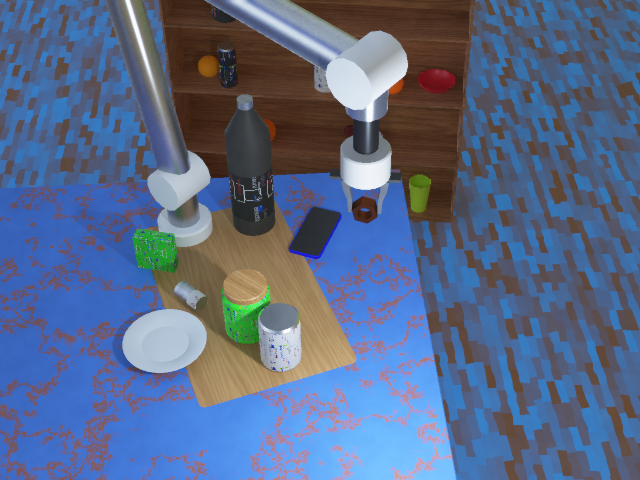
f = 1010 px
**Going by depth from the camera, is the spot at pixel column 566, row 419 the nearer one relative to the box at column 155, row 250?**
no

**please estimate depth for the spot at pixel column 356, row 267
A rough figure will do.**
2.0 m

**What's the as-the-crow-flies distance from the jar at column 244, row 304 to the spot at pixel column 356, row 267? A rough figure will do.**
0.3 m

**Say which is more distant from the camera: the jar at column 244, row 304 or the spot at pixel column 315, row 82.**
the spot at pixel column 315, row 82

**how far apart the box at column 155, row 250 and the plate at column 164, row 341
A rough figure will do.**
0.2 m

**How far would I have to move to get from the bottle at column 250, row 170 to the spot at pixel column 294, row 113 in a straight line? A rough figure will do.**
1.3 m

